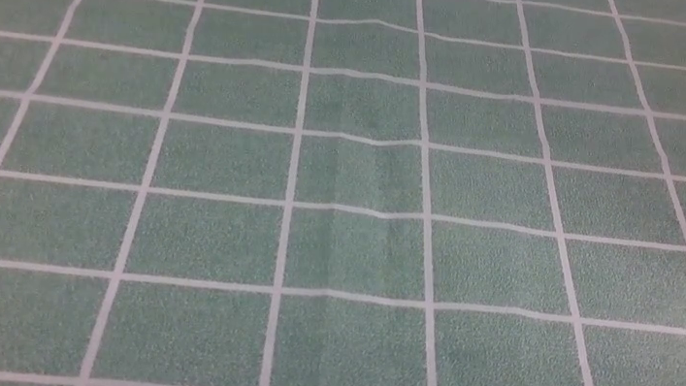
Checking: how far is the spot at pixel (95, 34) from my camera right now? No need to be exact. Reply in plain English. The picture puts the spot at pixel (95, 34) at a depth of 359 millimeters.
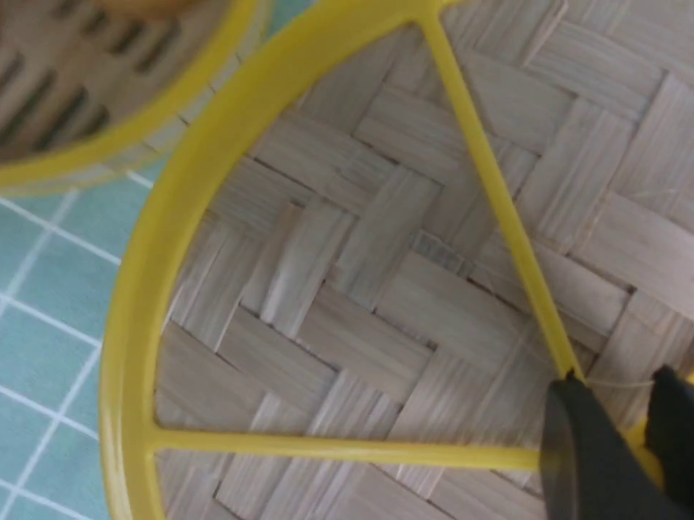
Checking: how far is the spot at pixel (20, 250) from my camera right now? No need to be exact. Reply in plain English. The picture puts the spot at pixel (20, 250) at a depth of 321 millimeters.
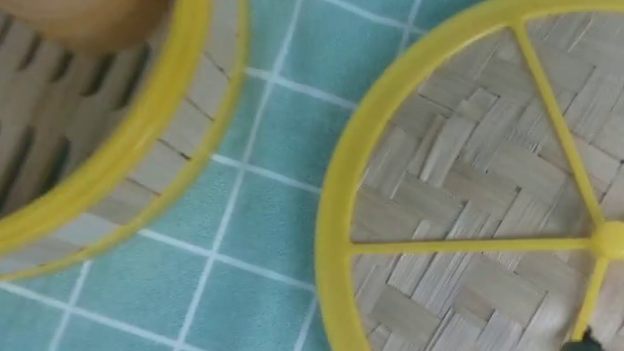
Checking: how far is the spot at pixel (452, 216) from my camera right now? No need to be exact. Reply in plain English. The picture puts the spot at pixel (452, 216) at a depth of 305 millimeters.
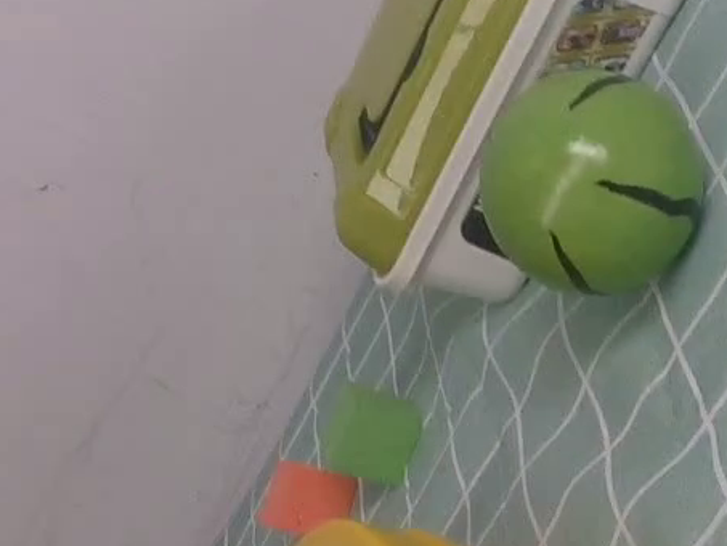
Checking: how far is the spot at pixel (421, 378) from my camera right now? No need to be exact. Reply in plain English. The picture puts the spot at pixel (421, 378) at a depth of 720 millimeters.
